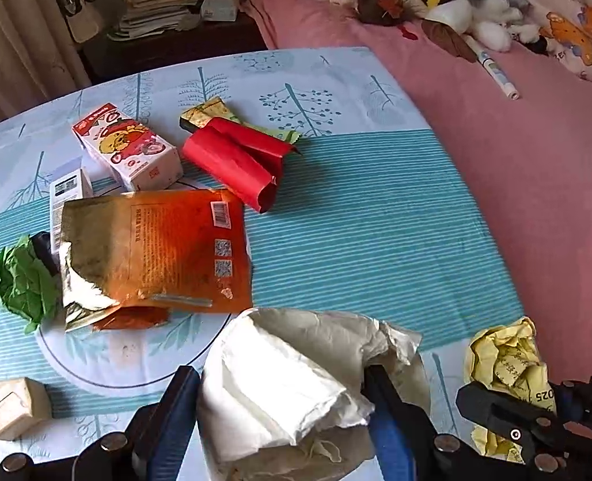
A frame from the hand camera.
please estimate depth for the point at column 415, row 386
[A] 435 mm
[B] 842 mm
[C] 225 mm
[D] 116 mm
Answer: [D]
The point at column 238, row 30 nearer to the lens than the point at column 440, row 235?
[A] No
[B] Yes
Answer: [A]
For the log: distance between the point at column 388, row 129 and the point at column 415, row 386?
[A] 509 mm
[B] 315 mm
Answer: [B]
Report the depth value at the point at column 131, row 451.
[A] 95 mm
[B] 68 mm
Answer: [B]
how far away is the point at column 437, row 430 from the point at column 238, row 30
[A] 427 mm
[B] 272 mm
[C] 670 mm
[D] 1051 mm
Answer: [D]
